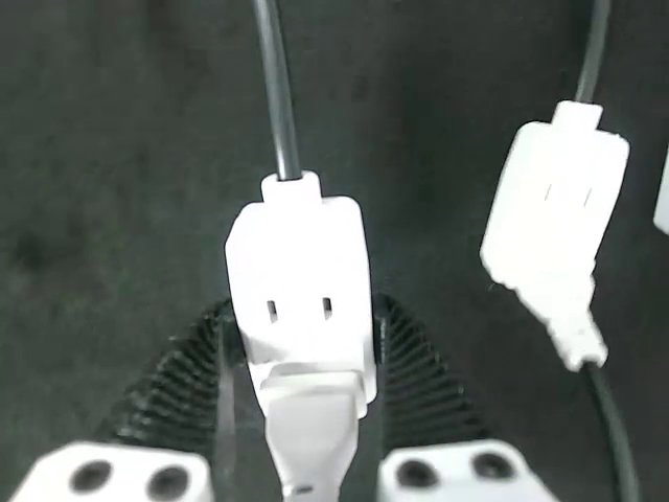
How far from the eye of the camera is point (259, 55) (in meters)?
0.15

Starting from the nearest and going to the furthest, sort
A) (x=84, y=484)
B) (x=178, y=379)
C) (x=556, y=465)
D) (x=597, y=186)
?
(x=84, y=484), (x=178, y=379), (x=597, y=186), (x=556, y=465)

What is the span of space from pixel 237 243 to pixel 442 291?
0.09 m

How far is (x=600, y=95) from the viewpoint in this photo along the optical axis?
14.8 cm

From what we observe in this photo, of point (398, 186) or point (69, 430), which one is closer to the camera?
point (398, 186)

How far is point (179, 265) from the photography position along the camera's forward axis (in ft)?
0.57

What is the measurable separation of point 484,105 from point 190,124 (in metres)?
0.10

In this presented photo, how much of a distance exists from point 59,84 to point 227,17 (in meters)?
0.06

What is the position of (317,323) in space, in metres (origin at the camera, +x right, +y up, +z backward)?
(-0.003, -0.019, -0.114)

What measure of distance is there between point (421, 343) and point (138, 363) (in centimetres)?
13.4

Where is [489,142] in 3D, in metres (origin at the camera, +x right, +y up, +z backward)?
(0.053, 0.033, -0.155)

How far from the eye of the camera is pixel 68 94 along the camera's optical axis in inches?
6.02

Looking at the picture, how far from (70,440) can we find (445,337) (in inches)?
6.74

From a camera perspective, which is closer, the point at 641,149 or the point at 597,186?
the point at 597,186

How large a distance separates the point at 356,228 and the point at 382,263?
6.5 cm

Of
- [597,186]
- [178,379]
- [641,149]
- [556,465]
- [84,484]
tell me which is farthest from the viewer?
[556,465]

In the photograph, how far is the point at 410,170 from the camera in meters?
0.16

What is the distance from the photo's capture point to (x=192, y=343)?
0.11 metres

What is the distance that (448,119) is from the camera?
15.3 cm

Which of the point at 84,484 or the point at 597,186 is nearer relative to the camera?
the point at 84,484

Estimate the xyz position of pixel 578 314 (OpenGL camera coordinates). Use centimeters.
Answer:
(7.4, -2.1, -14.1)

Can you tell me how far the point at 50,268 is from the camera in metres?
0.18

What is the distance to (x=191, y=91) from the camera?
151mm
